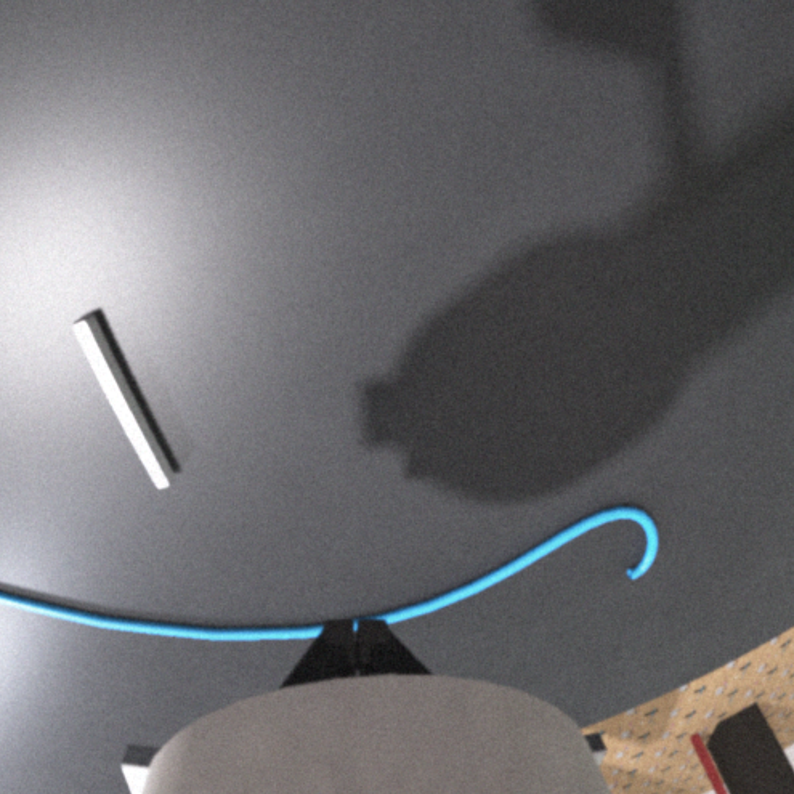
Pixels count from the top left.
**Question:** Find the gripper displacement, left-right and up-down in the camera view, that aligns it with the driver bit. Reply in plain English.
**Answer:** That's 69 millimeters left and 54 millimeters up.

**Question:** By how much, and which way, is point (x=116, y=61) off to the side of the gripper? Reply in plain English.
**Answer:** From here, 63 millimeters left.

**Question:** What lateral offset do the fingertips have to make up to be aligned with point (x=403, y=202)? Reply in plain English.
**Answer:** Looks like 14 millimeters right.

**Question:** you're the gripper. is point (x=348, y=482) less than 110 millimeters from your fingertips? Yes or no?
**Answer:** yes

**Question:** Question for the scene: gripper goes 18 millimeters ahead in its facing direction — is the driver bit still beyond it? Yes or no?
**Answer:** yes

**Question:** If the gripper moves 60 millimeters in the direction it points, is it still short of point (x=403, y=202), or not? Yes or no?
**Answer:** no

**Question:** If we only count the gripper's forward direction, how far is point (x=116, y=61) from the fingertips? Reply in plain English.
**Answer:** Roughly 27 millimeters ahead of the tips.

